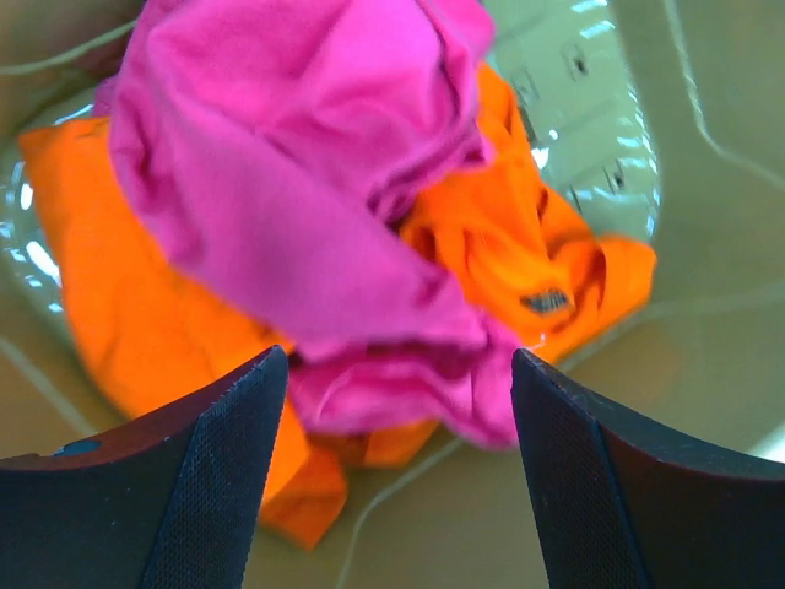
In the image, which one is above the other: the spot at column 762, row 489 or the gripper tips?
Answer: The gripper tips
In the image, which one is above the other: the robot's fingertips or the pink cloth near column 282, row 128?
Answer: The pink cloth near column 282, row 128
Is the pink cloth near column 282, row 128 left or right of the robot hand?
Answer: Left
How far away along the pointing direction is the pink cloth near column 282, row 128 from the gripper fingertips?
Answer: 0.076 metres
